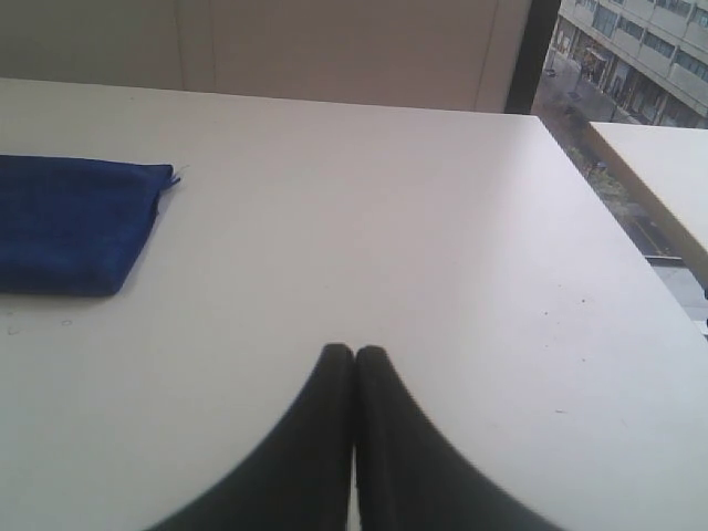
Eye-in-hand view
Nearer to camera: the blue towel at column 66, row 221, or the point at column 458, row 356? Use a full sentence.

Of the two, the blue towel at column 66, row 221 and the point at column 458, row 356, the one nearest the camera is the point at column 458, row 356.

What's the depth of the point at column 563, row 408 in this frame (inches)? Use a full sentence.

Looking through the camera, the point at column 563, row 408 is about 12.7 inches away.

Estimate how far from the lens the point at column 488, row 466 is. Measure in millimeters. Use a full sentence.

The camera is separated from the point at column 488, row 466 by 287 millimeters.

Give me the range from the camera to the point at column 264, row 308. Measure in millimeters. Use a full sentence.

The distance from the camera to the point at column 264, row 308 is 377 millimeters.

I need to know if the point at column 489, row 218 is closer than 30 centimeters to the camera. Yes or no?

no

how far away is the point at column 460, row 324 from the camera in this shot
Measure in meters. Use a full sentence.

The distance between the lens and the point at column 460, row 324 is 0.376 meters.

